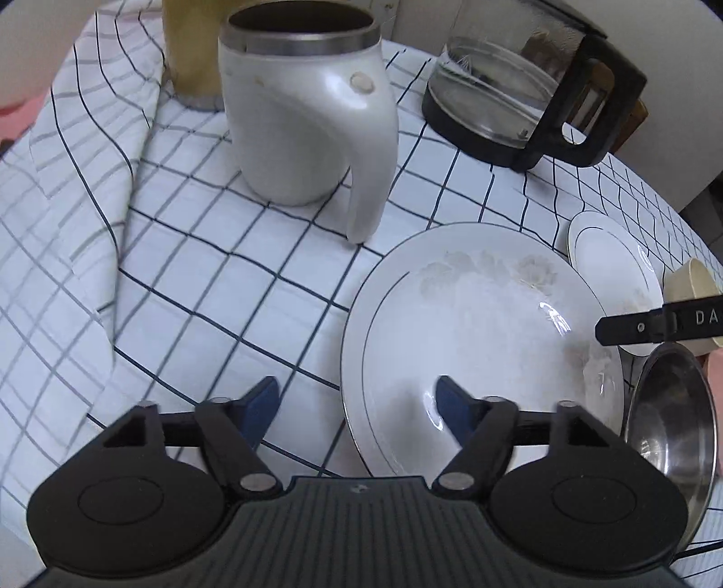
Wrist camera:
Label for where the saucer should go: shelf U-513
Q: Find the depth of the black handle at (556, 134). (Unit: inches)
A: 9.3 inches
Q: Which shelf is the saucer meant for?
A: The saucer is meant for shelf U-513.
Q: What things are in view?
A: A large white plate, a smaller white plate, a white mug with a metal rim, a clear jug with a black handle, a shiny metal vessel and a checked cloth are in view, along with black gripper parts.
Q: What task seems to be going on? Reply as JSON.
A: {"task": "handling dishes on a table"}
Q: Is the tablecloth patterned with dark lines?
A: Yes, dark crossing lines.
